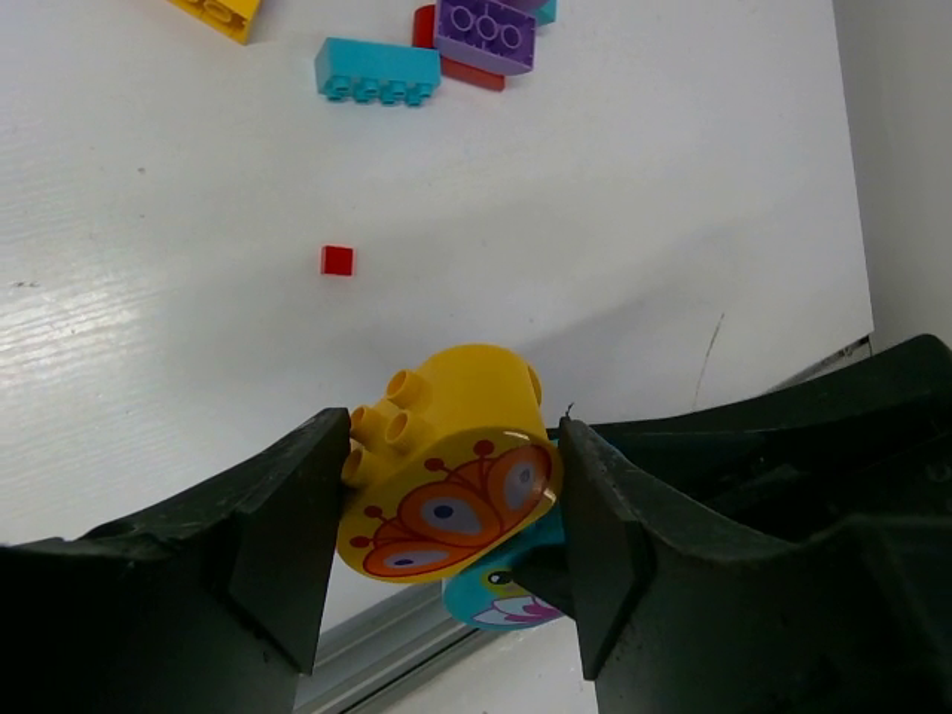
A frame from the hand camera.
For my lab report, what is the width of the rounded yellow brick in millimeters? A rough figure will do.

approx. 46 millimeters

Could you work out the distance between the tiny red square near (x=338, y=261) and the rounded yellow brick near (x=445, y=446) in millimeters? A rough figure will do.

approx. 231 millimeters

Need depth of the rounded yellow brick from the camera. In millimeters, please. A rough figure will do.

approx. 125 millimeters

